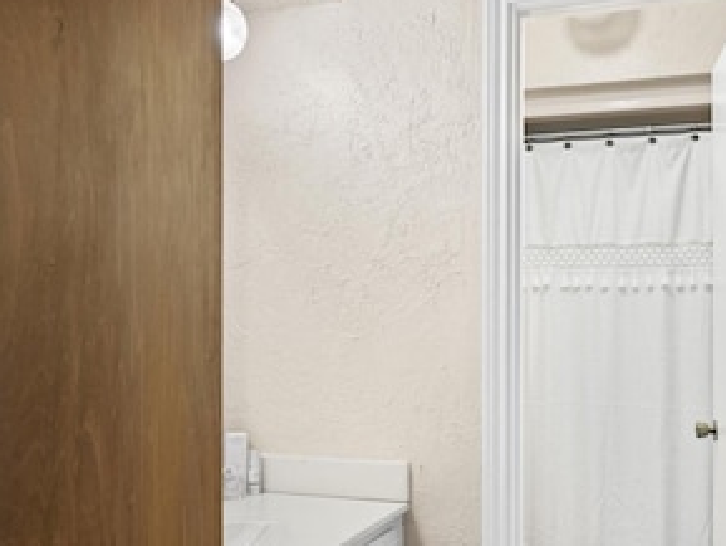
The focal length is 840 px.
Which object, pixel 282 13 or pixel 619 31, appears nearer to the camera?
pixel 282 13

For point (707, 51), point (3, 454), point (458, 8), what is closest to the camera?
point (3, 454)

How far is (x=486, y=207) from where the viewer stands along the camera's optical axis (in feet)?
6.70

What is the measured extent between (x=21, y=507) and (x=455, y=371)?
153 cm

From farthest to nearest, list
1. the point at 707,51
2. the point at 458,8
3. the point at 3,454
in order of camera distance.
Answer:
the point at 707,51 → the point at 458,8 → the point at 3,454

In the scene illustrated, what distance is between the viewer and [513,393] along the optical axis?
6.65 ft

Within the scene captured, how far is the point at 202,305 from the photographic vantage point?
2.82ft

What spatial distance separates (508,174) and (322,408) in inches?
30.8

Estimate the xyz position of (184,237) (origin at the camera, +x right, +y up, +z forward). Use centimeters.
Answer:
(-17, 3, 83)

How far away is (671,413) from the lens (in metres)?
2.80

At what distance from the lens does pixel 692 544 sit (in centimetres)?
276

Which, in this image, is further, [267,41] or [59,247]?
[267,41]

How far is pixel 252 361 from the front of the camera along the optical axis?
7.65 feet

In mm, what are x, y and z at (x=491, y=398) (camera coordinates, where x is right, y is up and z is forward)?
(316, -308, 2022)

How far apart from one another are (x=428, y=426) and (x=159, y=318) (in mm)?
1405

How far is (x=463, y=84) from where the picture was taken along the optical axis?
210cm

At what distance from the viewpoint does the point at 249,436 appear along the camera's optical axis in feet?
7.61

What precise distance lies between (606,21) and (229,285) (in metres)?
1.54

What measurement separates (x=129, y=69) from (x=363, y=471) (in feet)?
5.18

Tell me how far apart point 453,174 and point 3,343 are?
158 cm

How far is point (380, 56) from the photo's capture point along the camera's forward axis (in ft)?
7.22

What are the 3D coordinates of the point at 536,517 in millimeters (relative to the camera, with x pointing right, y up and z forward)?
(633, -886, 2969)

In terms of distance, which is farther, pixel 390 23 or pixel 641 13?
pixel 641 13
